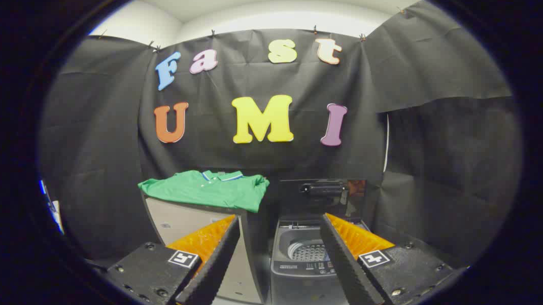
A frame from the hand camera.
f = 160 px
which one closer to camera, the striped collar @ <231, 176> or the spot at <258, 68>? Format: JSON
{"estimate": "striped collar @ <231, 176>"}
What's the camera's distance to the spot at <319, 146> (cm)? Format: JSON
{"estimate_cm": 96.6}
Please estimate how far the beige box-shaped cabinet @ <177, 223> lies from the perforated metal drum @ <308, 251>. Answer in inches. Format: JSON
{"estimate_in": 17.7}
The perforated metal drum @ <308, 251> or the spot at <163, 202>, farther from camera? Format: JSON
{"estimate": "perforated metal drum @ <308, 251>"}
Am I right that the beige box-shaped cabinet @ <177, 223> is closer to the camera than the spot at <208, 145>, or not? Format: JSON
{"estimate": true}
